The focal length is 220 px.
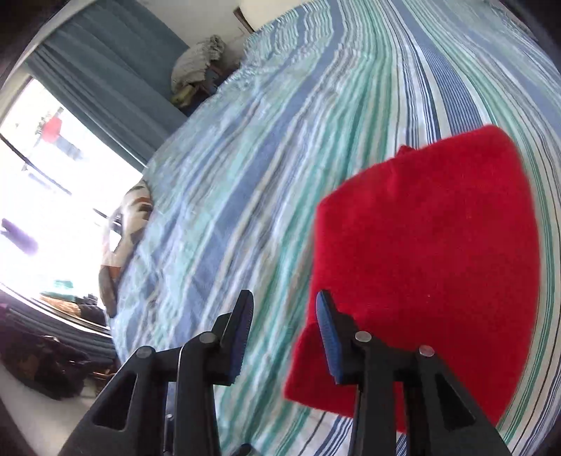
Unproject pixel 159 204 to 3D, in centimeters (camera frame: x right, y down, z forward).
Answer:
(-34.3, -10.2, 51.8)

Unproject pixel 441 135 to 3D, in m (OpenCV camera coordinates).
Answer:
(0.177, -0.120, 0.173)

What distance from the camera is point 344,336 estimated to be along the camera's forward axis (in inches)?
3.03

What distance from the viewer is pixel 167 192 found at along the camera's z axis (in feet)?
1.712

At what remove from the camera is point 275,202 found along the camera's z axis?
27.1 cm

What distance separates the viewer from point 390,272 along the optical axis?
133 mm

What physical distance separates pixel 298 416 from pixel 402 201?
0.201 meters

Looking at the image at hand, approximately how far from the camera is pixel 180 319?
275mm

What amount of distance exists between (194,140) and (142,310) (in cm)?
56.3

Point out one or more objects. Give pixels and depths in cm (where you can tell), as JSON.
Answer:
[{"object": "blue curtain", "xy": [116, 70]}, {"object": "patterned cushion", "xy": [126, 224], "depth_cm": 53.4}, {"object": "red garment", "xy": [427, 263], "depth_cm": 12.2}, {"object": "bright window", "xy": [52, 196]}]

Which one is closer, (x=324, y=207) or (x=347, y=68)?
(x=324, y=207)

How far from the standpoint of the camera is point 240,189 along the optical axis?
1.070ft

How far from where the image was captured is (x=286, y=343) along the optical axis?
18.2cm

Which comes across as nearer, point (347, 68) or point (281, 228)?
point (281, 228)

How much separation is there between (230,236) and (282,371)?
185 millimetres

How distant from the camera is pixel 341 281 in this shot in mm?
149

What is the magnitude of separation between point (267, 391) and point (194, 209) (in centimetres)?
33.2

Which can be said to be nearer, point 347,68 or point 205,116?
point 347,68
